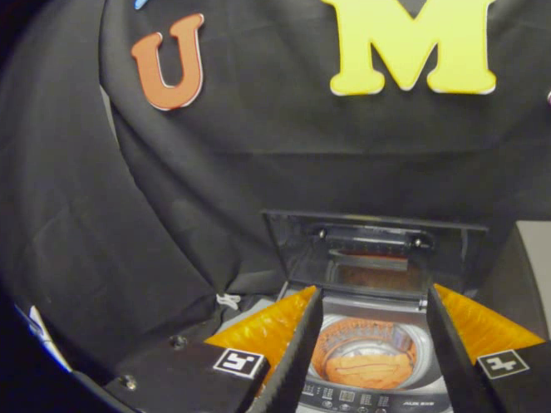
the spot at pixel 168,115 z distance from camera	75.6 cm.
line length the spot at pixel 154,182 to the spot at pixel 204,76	47.2 cm.
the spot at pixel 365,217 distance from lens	36.6 cm.
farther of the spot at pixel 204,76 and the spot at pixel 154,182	The spot at pixel 154,182.
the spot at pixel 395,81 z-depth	45.9 cm.
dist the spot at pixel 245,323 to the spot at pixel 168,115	81.6 cm.
